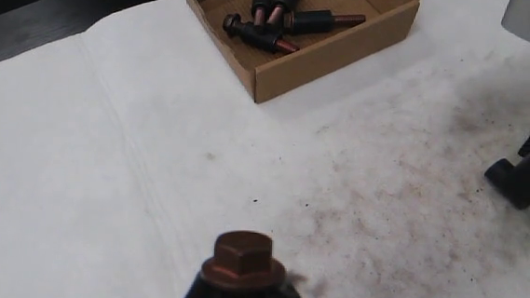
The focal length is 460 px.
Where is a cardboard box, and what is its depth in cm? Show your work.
Pixel: (334, 51)
Endpoints: (211, 38), (404, 38)
Size in the image = 404 - 211 = 193 px
True size ≈ 16.8 cm
Depth = focal length * true size / size in the image = 460 * 16.8 / 193 = 40.0 cm
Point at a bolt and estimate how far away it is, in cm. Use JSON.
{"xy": [241, 255], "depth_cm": 10.4}
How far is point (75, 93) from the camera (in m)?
0.410
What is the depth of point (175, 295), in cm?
30.8
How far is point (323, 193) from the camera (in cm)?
33.9
